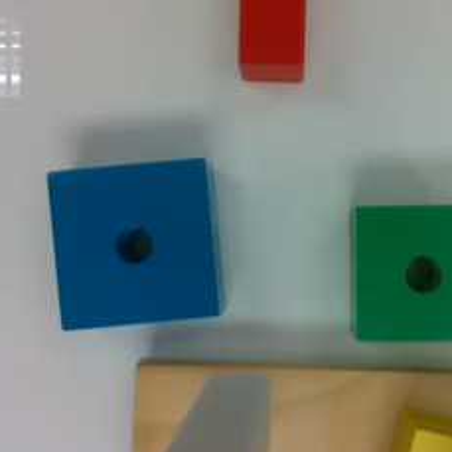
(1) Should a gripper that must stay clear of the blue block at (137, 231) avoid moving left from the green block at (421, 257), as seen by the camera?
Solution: yes
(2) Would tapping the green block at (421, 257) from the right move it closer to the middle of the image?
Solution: yes
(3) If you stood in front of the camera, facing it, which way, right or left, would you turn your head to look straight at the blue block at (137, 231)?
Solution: right
